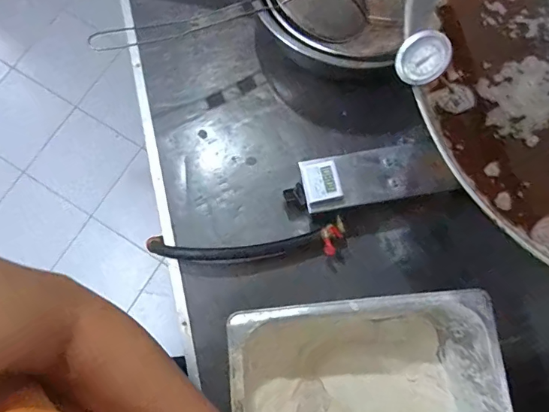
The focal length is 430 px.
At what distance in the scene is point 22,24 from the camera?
1.651m

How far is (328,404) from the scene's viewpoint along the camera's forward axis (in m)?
0.627

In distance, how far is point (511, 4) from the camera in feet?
1.742

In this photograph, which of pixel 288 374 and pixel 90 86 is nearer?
pixel 288 374

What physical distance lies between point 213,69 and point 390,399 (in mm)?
605

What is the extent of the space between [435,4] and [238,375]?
1.657 ft

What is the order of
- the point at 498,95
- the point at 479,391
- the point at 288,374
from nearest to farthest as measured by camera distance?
the point at 498,95, the point at 479,391, the point at 288,374

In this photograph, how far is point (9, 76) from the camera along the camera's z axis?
1625 millimetres

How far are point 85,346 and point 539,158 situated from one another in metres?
0.494

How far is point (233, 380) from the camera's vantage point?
51.0 centimetres

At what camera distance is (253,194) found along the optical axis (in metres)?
0.717

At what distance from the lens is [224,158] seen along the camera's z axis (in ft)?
2.419

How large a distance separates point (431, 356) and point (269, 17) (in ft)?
1.840

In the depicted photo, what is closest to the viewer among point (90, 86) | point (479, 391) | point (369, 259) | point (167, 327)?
point (479, 391)

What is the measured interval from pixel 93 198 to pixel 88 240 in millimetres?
150

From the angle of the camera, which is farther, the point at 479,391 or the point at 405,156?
the point at 405,156

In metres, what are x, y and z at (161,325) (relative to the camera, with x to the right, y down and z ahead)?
(-0.371, 0.391, 1.430)

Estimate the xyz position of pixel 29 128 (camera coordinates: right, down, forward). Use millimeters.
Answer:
(-892, -280, 1583)

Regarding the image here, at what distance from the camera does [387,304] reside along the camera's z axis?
54.2 cm

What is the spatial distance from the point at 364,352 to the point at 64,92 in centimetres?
146.9

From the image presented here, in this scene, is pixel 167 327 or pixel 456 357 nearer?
pixel 456 357

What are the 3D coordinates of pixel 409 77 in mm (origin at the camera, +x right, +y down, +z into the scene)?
(134, -127, 432)

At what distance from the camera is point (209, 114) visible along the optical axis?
0.747 m
